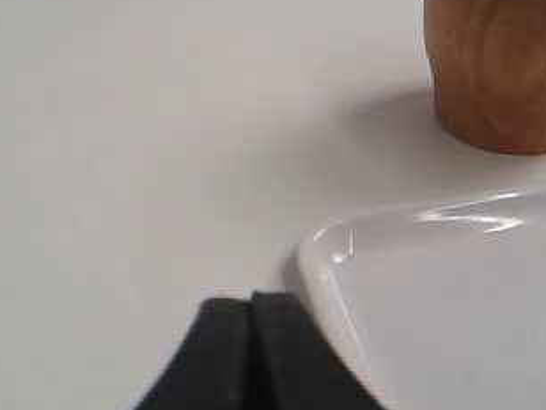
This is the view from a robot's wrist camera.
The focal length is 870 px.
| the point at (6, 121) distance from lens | 48.3 cm |
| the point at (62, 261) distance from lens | 39.7 cm |
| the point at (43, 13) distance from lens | 57.7 cm |
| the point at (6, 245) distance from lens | 41.0 cm |
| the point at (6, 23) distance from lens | 56.7 cm |
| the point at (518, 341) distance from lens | 32.8 cm |
